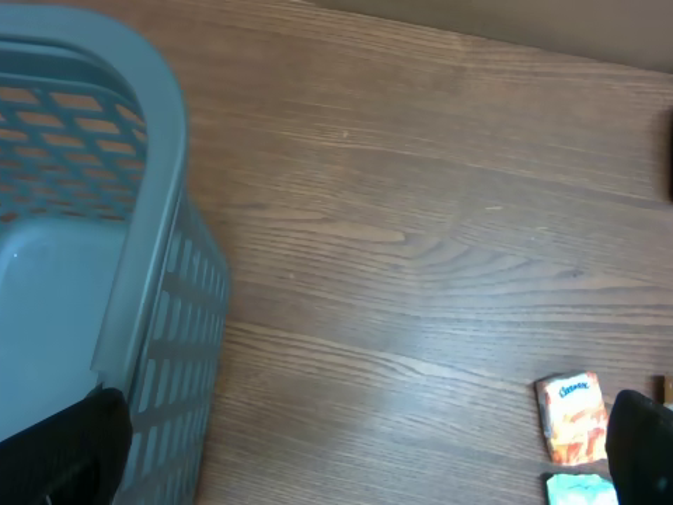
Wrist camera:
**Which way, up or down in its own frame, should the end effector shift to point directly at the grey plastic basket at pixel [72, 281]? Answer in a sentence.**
For pointing at the grey plastic basket at pixel [72, 281], the required vertical shift in the gripper's own frame is down.

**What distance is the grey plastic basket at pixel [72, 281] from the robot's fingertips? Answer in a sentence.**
Measured at the fingertips, my distance to the grey plastic basket at pixel [72, 281] is 43.0 cm.

